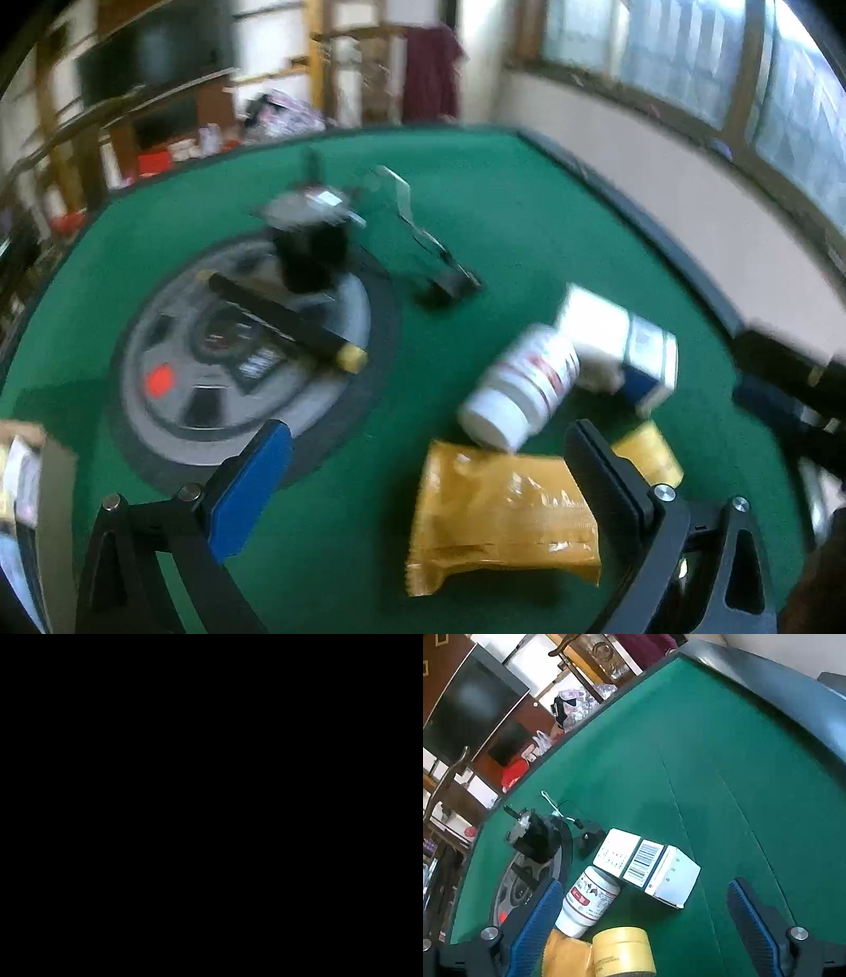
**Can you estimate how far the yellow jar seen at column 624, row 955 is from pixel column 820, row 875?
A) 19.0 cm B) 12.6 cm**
B)

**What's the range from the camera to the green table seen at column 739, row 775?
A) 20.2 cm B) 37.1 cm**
A)

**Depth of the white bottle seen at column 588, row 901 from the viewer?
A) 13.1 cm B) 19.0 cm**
B)

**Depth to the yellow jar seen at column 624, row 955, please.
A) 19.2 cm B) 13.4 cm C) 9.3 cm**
B)

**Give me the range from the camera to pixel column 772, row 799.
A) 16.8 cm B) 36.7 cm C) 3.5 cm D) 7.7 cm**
A)

